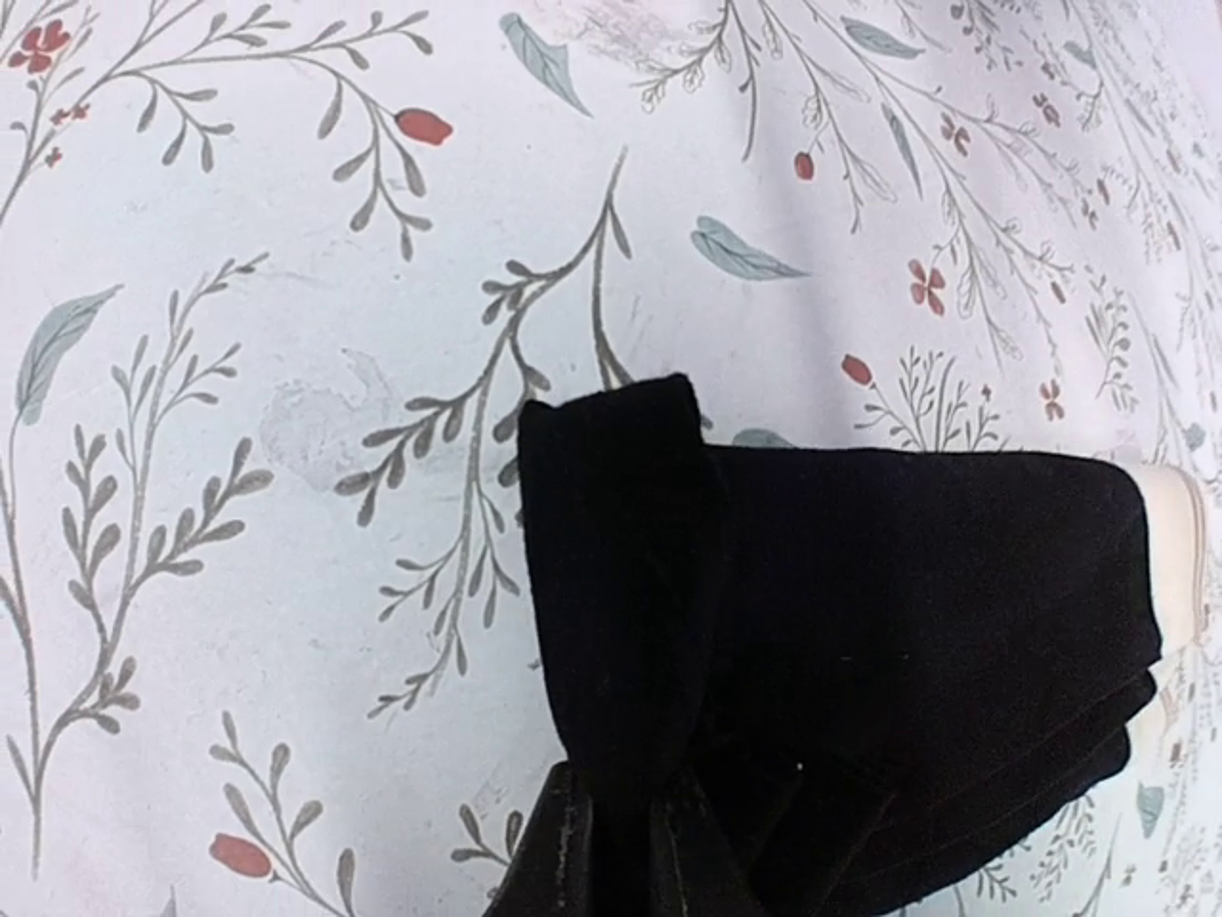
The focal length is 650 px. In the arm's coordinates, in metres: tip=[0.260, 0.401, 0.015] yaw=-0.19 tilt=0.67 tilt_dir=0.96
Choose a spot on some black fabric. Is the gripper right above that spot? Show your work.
Black fabric: at (881, 654)
Going straight down, the gripper lands at: (622, 786)
Error right in the picture ≈ 0.052 m
Error up in the picture ≈ 0.016 m
Picture right, in the arm's axes = (cos(yaw), sin(yaw)) = (cos(-0.19), sin(-0.19)) = (0.982, -0.189)
Picture up, in the arm's axes = (-sin(yaw), cos(yaw)) = (0.189, 0.982)
Move = error right × picture right + error up × picture up = 0.052 × (0.982, -0.189) + 0.016 × (0.189, 0.982) = (0.054, 0.006) m
New position = tip + move = (0.260, 0.401) + (0.054, 0.006) = (0.314, 0.407) m
Distance to move = √(0.054² + 0.006²) = 0.054 m
Lined up (within 0.02 m)? 0.054 ≥ 0.02, so no
